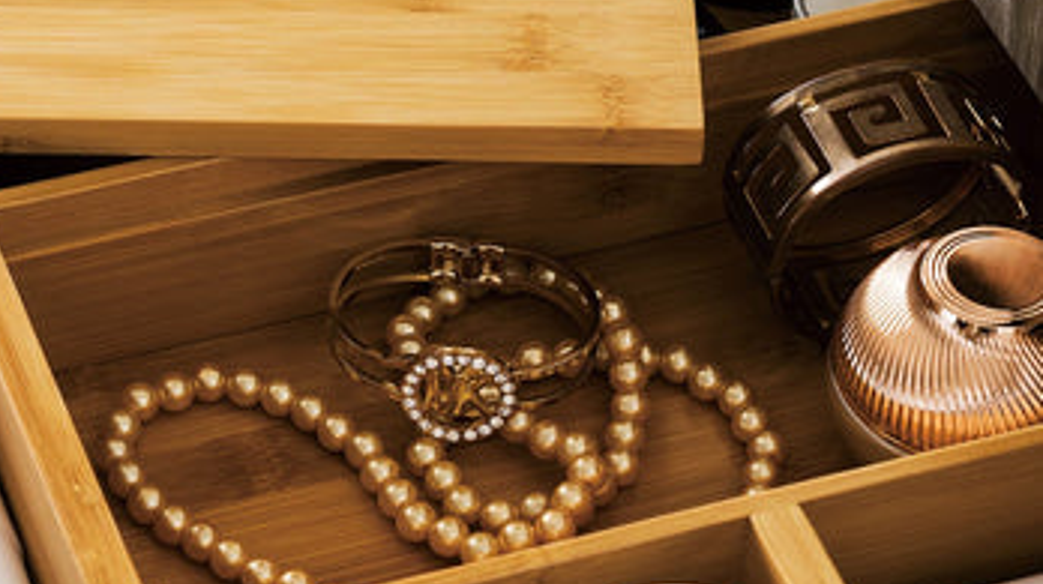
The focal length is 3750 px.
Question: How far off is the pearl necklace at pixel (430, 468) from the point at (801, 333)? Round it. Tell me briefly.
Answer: Best guess: 12 cm.

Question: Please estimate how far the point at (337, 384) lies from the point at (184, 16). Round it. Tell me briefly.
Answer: Roughly 12 cm in a straight line.

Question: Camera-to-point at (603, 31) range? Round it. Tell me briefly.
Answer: Roughly 98 cm.

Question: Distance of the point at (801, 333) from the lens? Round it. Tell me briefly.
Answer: It's about 104 cm away.

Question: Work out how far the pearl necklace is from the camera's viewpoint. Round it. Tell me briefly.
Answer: Close to 101 cm.

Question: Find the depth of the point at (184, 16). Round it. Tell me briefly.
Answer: Around 97 cm.

